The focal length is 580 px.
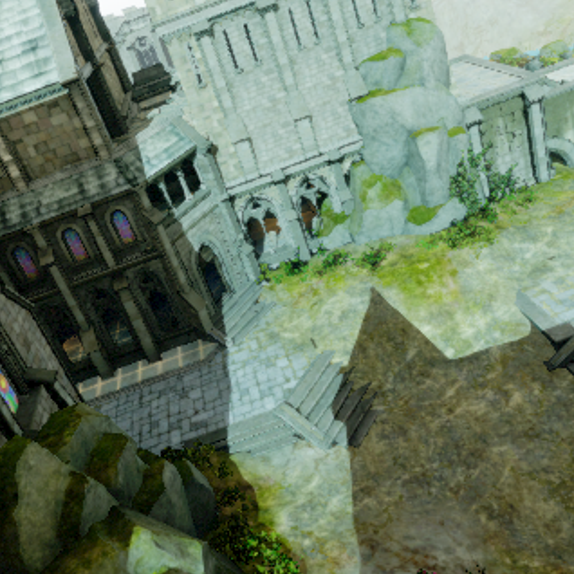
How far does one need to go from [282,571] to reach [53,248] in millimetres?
17231

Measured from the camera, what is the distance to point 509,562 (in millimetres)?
19477

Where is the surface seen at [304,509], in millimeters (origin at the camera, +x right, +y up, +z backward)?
(458, -7778, -22064)

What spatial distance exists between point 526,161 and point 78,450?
92.4ft

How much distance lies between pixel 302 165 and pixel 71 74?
1284 centimetres

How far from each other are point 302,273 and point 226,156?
7.89 metres

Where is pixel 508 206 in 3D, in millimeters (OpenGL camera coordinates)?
(11944, 4622, -32803)

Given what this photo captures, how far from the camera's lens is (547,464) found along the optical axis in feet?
71.0

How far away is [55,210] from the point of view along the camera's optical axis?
26.1 meters

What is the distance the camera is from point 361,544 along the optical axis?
66.5 ft

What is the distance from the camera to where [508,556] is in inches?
775

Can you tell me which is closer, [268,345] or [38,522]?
[38,522]

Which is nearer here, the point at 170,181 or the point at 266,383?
the point at 266,383

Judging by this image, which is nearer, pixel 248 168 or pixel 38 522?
pixel 38 522

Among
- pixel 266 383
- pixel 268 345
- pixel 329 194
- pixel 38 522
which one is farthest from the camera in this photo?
pixel 329 194

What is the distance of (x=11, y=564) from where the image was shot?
15.2 m

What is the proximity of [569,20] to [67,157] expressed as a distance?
7292 centimetres

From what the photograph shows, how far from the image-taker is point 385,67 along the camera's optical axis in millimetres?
28656

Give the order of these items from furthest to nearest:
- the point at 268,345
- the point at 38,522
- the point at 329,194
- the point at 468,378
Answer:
the point at 329,194 > the point at 268,345 > the point at 468,378 > the point at 38,522

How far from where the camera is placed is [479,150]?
32333mm

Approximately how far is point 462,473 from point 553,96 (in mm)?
21468

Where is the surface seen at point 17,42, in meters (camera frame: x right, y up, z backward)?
(-12.44, 11.25, -24.21)

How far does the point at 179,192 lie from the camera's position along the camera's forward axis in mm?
32895
